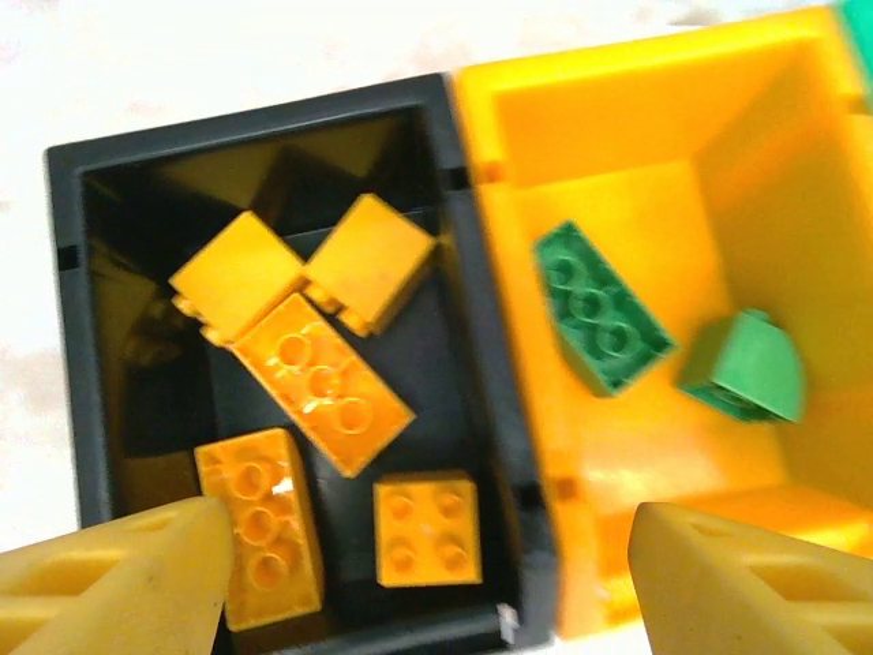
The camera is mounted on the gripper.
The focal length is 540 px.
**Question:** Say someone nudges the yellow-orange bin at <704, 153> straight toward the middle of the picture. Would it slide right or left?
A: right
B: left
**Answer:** B

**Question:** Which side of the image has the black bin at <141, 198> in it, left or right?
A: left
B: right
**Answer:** A

